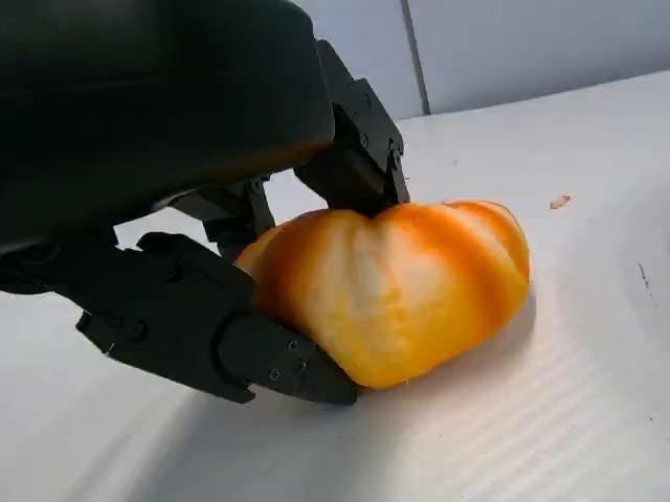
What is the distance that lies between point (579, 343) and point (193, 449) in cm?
13.7

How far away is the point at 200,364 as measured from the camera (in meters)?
0.09

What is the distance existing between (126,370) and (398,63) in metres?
0.41

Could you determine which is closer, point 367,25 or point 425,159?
point 425,159

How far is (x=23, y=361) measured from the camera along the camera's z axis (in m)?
0.24

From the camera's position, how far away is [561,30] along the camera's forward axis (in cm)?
39.4

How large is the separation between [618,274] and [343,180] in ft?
0.38

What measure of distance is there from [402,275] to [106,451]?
132mm

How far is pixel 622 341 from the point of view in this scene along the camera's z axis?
13.2 centimetres

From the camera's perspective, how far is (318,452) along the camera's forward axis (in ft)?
0.42

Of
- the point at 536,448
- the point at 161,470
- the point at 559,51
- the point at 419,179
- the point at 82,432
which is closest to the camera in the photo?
the point at 536,448

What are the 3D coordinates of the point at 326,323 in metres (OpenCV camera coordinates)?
(-0.004, 0.020, 0.115)

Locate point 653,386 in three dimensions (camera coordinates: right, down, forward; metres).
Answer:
(0.089, 0.038, 0.116)

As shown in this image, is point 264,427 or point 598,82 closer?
point 264,427

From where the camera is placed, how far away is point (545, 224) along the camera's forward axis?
0.684ft

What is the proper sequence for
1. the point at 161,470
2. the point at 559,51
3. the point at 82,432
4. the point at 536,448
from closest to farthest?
the point at 536,448, the point at 161,470, the point at 82,432, the point at 559,51

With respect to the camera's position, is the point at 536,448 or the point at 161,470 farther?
the point at 161,470

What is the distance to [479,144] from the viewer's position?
1.144ft

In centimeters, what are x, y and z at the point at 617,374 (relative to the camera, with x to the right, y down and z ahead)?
(8.3, 3.7, 12.2)

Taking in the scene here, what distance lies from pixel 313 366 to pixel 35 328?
0.26 meters

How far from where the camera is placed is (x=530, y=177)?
0.861 feet

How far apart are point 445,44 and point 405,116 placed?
9.0 cm

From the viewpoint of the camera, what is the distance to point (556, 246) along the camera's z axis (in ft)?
0.62
